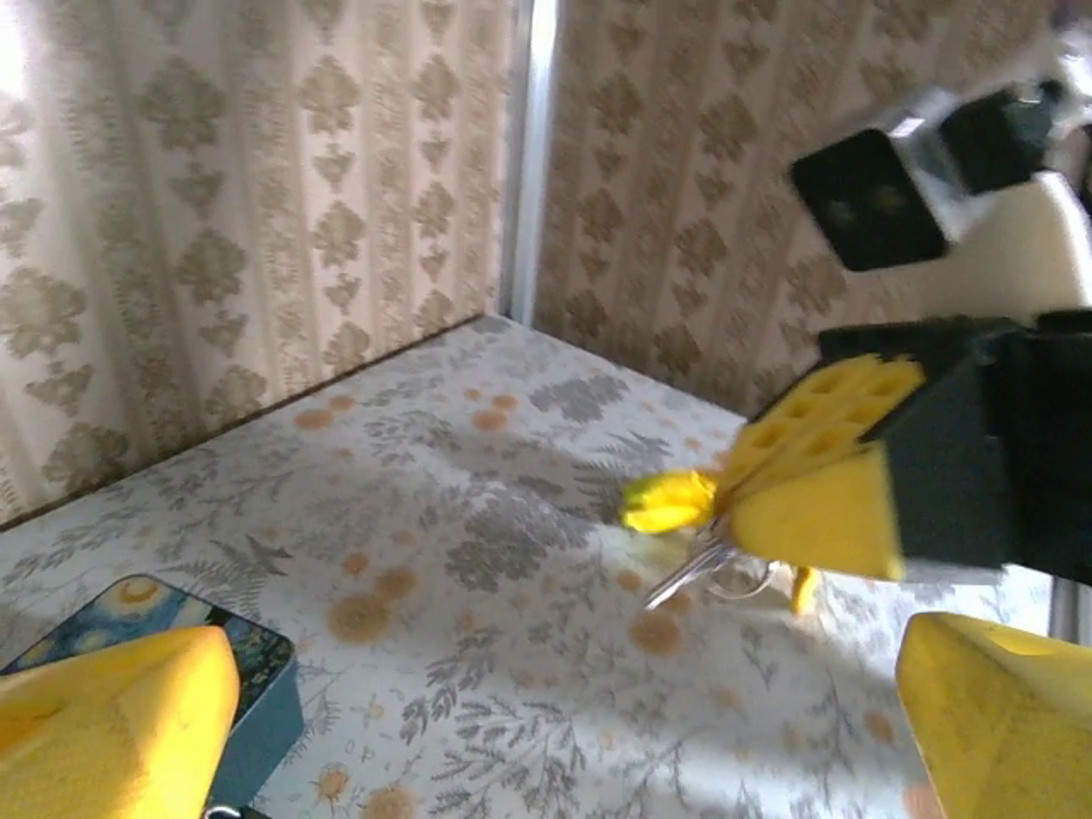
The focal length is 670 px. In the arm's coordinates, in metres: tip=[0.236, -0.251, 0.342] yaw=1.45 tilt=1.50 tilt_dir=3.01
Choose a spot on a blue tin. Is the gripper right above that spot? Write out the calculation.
Blue tin: at (139, 606)
Going straight down, the gripper lands: below the picture
Offset right in the picture ≈ -0.224 m
Offset up in the picture ≈ 0.212 m
Picture right, in the arm's axes = (cos(yaw), sin(yaw)) = (cos(1.45), sin(1.45)) = (0.121, 0.993)
Picture up, in the arm's axes = (-sin(yaw), cos(yaw)) = (-0.993, 0.121)
Move = offset right × picture right + offset up × picture up = -0.224 × (0.121, 0.993) + 0.212 × (-0.993, 0.121) = (-0.238, -0.197) m
Goal = tip + move = (0.236, -0.251) + (-0.238, -0.197) = (-0.002, -0.448) m
Length of the move = √((-0.238)² + (-0.197)²) = 0.309 m
Lined up (within 0.02 m)? 0.309 ≥ 0.02, so no
